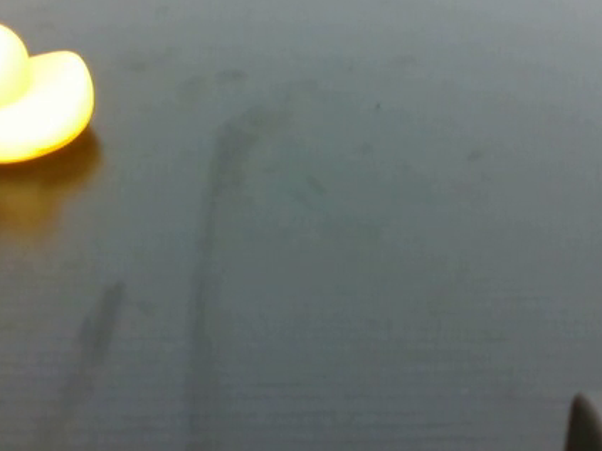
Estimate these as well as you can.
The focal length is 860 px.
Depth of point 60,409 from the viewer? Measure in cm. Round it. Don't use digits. twenty-seven centimetres
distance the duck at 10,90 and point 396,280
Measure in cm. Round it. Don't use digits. seventeen centimetres
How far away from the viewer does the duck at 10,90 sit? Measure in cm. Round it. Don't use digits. thirty-four centimetres
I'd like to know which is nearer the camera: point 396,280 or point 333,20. point 396,280
